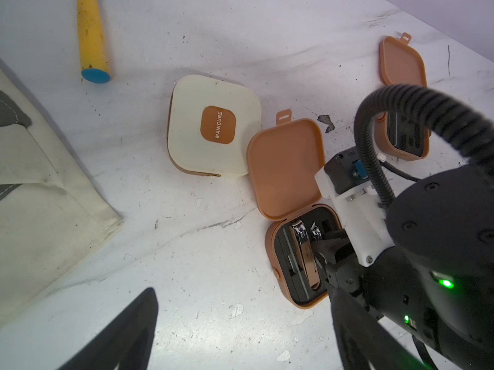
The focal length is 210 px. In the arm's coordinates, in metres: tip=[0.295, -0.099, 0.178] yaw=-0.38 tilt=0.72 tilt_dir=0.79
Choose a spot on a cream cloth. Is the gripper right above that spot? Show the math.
Cream cloth: pixel (19, 192)
Spot straight below the gripper: (204, 253)
Offset right in the picture ≈ -0.175 m
Offset up in the picture ≈ 0.061 m
Picture right, in the arm's axes = (cos(yaw), sin(yaw)) = (cos(-0.38), sin(-0.38)) = (0.929, -0.371)
Picture up, in the arm's axes = (-sin(yaw), cos(yaw)) = (0.371, 0.929)
Move = offset right × picture right + offset up × picture up = -0.175 × (0.929, -0.371) + 0.061 × (0.371, 0.929) = (-0.140, 0.122) m
New position = tip + move = (0.295, -0.099) + (-0.140, 0.122) = (0.155, 0.023) m
Distance to move = √((-0.140)² + 0.122²) = 0.186 m
Lined up (within 0.02 m)? 0.186 ≥ 0.02, so no
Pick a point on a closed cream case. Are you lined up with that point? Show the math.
Closed cream case: pixel (212, 128)
Spot straight below the gripper: (204, 253)
Offset right in the picture ≈ 0.001 m
Offset up in the picture ≈ 0.134 m
Picture right, in the arm's axes = (cos(yaw), sin(yaw)) = (cos(-0.38), sin(-0.38)) = (0.929, -0.371)
Picture up, in the arm's axes = (-sin(yaw), cos(yaw)) = (0.371, 0.929)
Move = offset right × picture right + offset up × picture up = 0.001 × (0.929, -0.371) + 0.134 × (0.371, 0.929) = (0.051, 0.124) m
New position = tip + move = (0.295, -0.099) + (0.051, 0.124) = (0.346, 0.025) m
Distance to move = √(0.051² + 0.124²) = 0.134 m
Lined up (within 0.02 m)? 0.134 ≥ 0.02, so no
